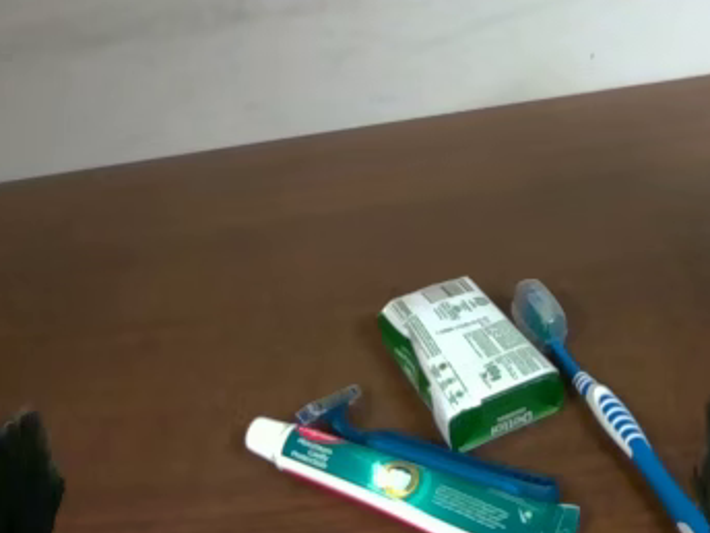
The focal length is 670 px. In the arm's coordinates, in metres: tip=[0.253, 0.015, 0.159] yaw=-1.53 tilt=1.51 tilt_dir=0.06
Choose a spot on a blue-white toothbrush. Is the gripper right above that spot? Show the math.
Blue-white toothbrush: at (539, 317)
Spot straight below the gripper: below the image
Offset right in the image ≈ 0.053 m
Offset up in the image ≈ 0.198 m
Image right, in the arm's axes = (cos(yaw), sin(yaw)) = (cos(-1.53), sin(-1.53)) = (0.041, -0.999)
Image up, in the arm's axes = (-sin(yaw), cos(yaw)) = (0.999, 0.041)
Move = offset right × image right + offset up × image up = 0.053 × (0.041, -0.999) + 0.198 × (0.999, 0.041) = (0.200, -0.045) m
New position = tip + move = (0.253, 0.015) + (0.200, -0.045) = (0.453, -0.030) m
Length of the move = √(0.200² + (-0.045)²) = 0.205 m
Lined up (within 0.02 m)? 0.205 ≥ 0.02, so no
